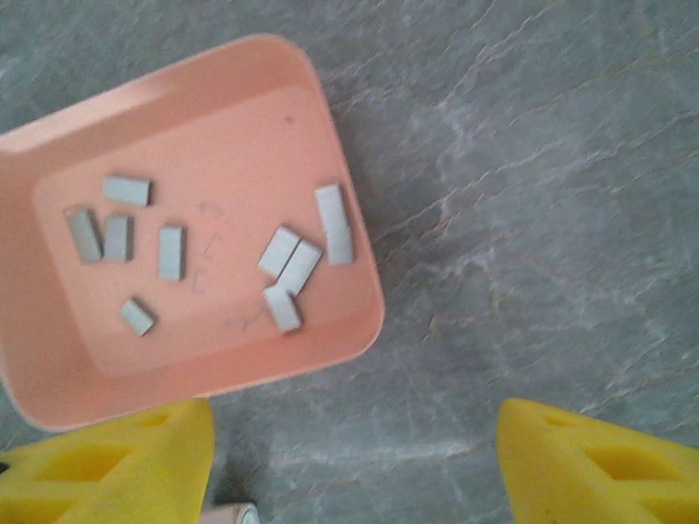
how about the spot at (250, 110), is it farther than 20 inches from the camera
No.

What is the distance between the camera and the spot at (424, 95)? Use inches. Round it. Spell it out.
Eight inches.

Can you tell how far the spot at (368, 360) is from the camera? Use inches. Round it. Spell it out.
Nine inches.

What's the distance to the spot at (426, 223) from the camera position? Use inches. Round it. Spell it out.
Eight inches.

